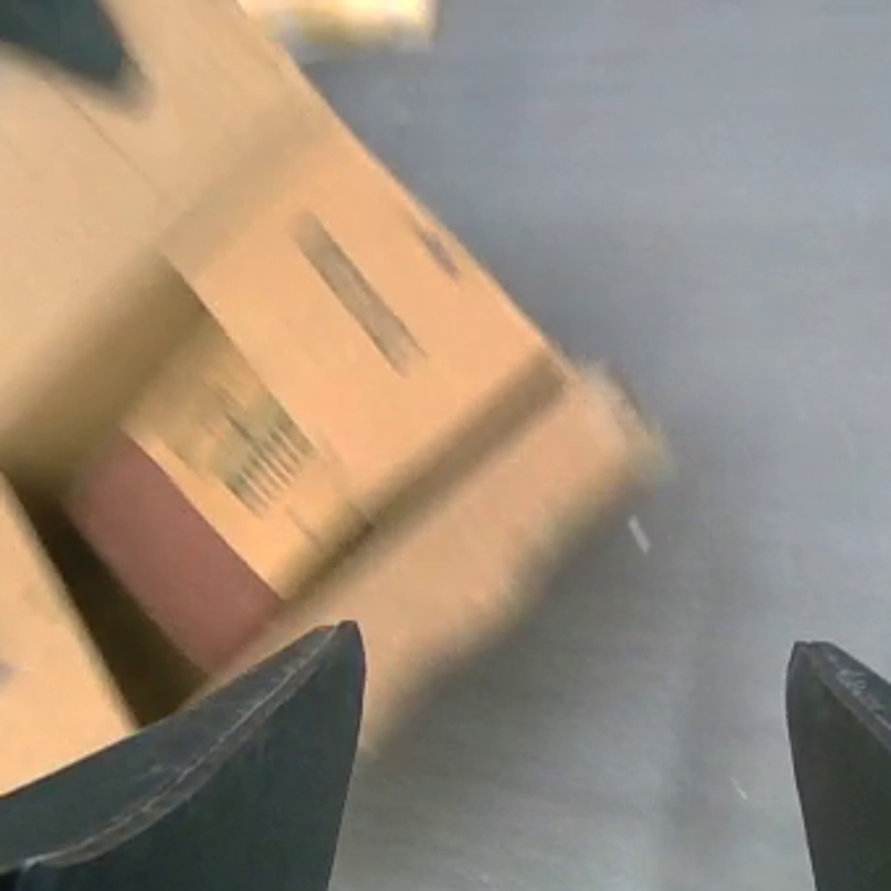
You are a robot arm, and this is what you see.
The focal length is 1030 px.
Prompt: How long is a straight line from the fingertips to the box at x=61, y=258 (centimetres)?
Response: 27.4cm

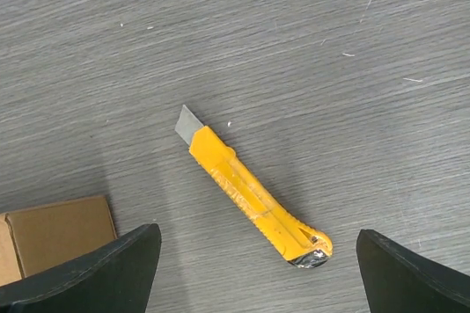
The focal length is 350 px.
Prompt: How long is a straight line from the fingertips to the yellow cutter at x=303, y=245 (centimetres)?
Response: 9.7cm

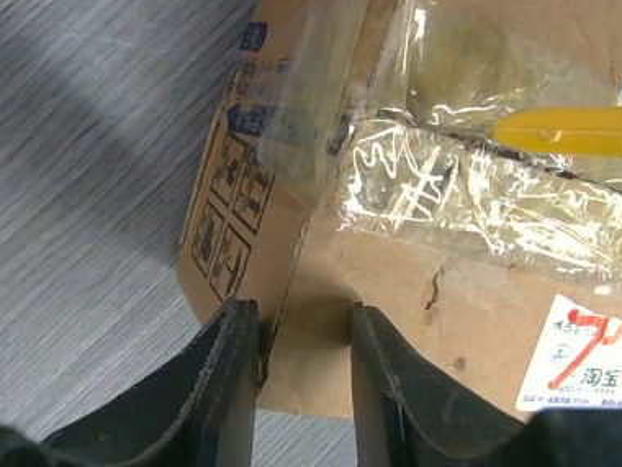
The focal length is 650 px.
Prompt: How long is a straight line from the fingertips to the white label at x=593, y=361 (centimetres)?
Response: 9.6cm

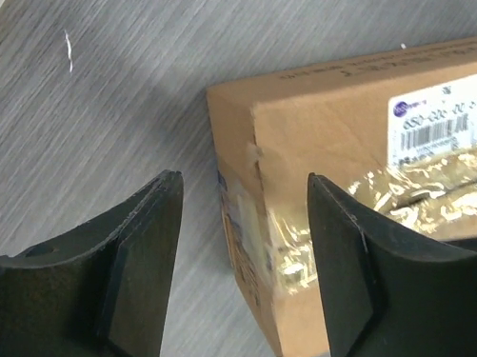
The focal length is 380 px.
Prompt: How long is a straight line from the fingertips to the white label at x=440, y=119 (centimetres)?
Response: 12.0cm

